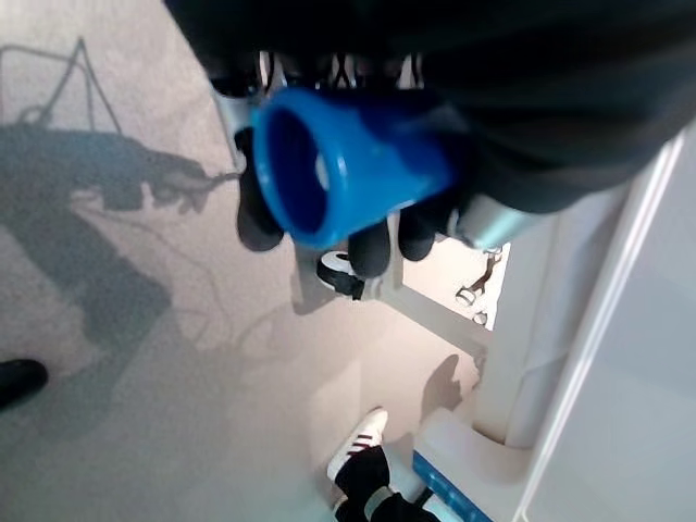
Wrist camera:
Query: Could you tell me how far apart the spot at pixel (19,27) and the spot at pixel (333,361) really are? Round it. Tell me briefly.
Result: Estimated: 80cm.
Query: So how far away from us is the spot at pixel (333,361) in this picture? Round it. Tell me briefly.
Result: Maybe 92cm.
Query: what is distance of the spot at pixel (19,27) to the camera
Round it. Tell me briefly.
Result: It's about 36cm away.
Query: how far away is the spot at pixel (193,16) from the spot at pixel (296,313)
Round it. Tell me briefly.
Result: Approximately 72cm.
